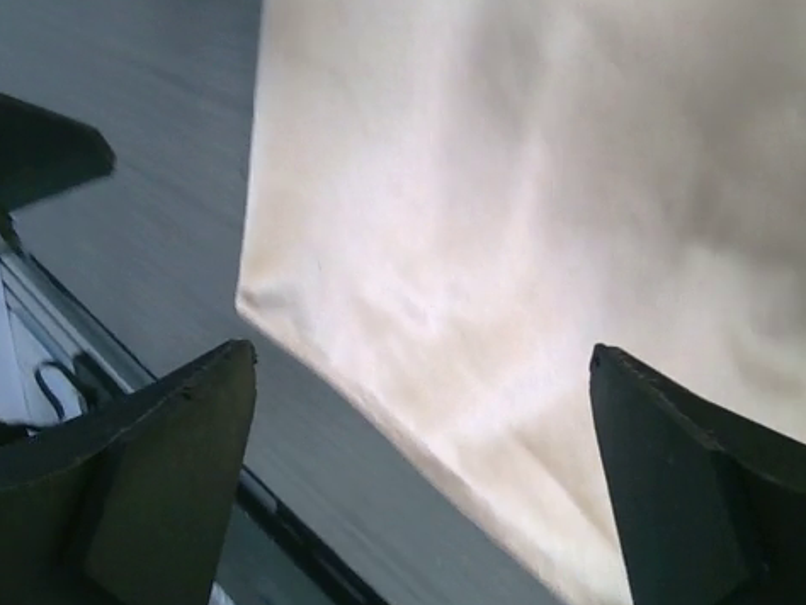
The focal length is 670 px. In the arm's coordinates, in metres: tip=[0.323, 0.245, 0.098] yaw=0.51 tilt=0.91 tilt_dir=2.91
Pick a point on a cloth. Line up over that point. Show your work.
Cloth: at (652, 114)
Going straight down, the gripper lands at: (608, 278)
Offset right in the image ≈ 0.010 m
Offset up in the image ≈ 0.051 m
Image right, in the arm's axes = (cos(yaw), sin(yaw)) = (cos(0.51), sin(0.51)) = (0.873, 0.488)
Image up, in the arm's axes = (-sin(yaw), cos(yaw)) = (-0.488, 0.873)
Move = offset right × image right + offset up × image up = 0.010 × (0.873, 0.488) + 0.051 × (-0.488, 0.873) = (-0.016, 0.049) m
Goal = tip + move = (0.323, 0.245) + (-0.016, 0.049) = (0.307, 0.294) m
Distance to move = √((-0.016)² + 0.049²) = 0.052 m
Lined up before moving (within 0.02 m)? 0.052 ≥ 0.02, so no
